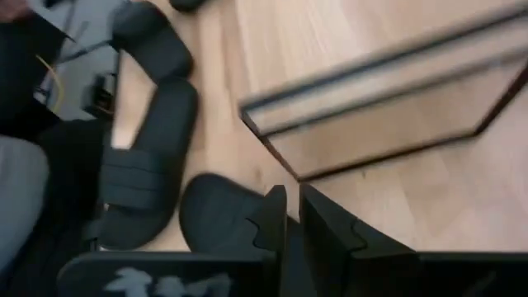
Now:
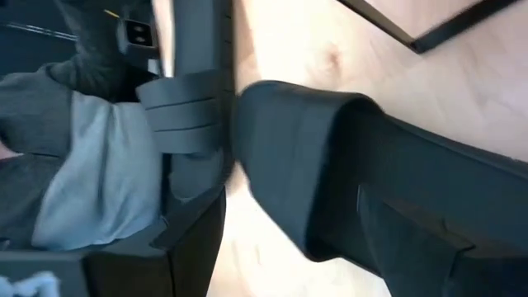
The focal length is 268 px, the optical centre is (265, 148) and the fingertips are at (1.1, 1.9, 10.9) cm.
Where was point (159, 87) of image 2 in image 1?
[130, 155]
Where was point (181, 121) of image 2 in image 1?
[140, 183]
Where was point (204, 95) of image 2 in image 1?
[164, 170]
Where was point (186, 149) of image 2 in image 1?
[141, 205]
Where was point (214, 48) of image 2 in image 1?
[179, 141]
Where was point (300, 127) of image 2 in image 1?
[239, 208]
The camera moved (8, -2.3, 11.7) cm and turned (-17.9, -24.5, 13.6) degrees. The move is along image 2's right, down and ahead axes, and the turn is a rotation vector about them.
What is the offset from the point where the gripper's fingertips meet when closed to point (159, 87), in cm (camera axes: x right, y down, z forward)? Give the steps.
Match in image 1: (130, 155)
Lens distortion: small
Corrected for the turn = (130, 155) rotated by (17.9, 24.5, -13.6) degrees = (248, 89)
Parallax in x = 248 - 159 = 89 px
Pixels from centre = 248 - 265 = -17 px
Depth = (focal length × move right - pixels from centre × move ahead) / parallax = (268 × 8 - (-17) × 11.7) / 89 = (2144 - (-198.9)) / 89 = 2342.9 / 89 = 26.3 cm
Right of the camera = (x - centre x) × depth / focal length = (159 - 265) × 26.3 / 268 = -10.4 cm
Down from the camera = (y - centre y) × depth / focal length = (87 - 148) × 26.3 / 268 = -6.0 cm
Offset = (right, down, depth) - fingertips = (-10.4, -6.0, 26.3) - (1.1, 1.9, 10.9) = (-11.5, -7.9, 15.4) cm
If I closed now, would that point be between the fingertips? no
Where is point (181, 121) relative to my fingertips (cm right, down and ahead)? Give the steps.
Match in image 1: (140, 183)
Lens distortion: small
Corrected for the turn = (140, 183) rotated by (17.9, 24.5, -13.6) degrees = (263, 112)
Parallax in x = 263 - 181 = 82 px
Pixels from centre = 263 - 265 = -2 px
Depth = (focal length × move right - pixels from centre × move ahead) / parallax = (268 × 8 - (-2) × 11.7) / 82 = (2144 - (-23.4)) / 82 = 2167.4 / 82 = 26.4 cm
Right of the camera = (x - centre x) × depth / focal length = (181 - 265) × 26.4 / 268 = -8.3 cm
Down from the camera = (y - centre y) × depth / focal length = (121 - 148) × 26.4 / 268 = -2.7 cm
Offset = (right, down, depth) - fingertips = (-8.3, -2.7, 26.4) - (1.1, 1.9, 10.9) = (-9.4, -4.6, 15.5) cm
If I closed now, would that point be between the fingertips? no
